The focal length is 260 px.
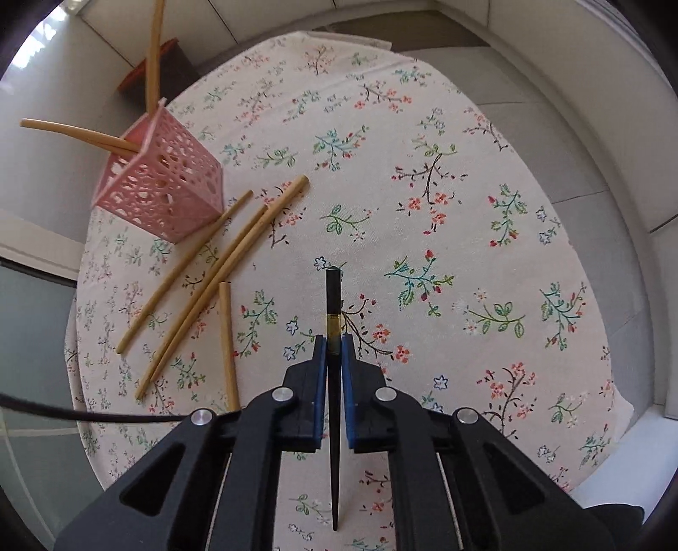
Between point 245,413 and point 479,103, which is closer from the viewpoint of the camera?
point 245,413

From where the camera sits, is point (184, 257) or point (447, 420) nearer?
point (447, 420)

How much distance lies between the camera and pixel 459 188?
16.8 cm

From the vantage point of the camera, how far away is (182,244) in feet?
0.73

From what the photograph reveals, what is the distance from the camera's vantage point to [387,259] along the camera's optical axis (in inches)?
6.73

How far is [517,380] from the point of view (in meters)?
0.13

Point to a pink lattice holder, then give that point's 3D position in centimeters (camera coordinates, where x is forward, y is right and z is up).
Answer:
(161,187), at (15.3, -12.8, 6.9)

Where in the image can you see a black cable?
(85, 413)

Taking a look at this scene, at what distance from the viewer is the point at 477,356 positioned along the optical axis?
0.471 ft

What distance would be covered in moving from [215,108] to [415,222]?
28.6 cm

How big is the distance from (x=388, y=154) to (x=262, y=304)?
0.15 metres

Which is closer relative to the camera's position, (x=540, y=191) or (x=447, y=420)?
(x=447, y=420)

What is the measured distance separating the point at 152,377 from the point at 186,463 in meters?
0.21

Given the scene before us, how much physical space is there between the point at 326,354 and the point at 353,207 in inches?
4.57

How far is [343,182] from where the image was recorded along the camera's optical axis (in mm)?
192

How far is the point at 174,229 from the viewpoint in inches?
8.02

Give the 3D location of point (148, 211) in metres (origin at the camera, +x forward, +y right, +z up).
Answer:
(0.169, -0.152, 0.057)

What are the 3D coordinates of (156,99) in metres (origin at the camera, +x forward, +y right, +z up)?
(0.130, -0.139, 0.141)

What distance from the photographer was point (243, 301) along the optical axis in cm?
19.1
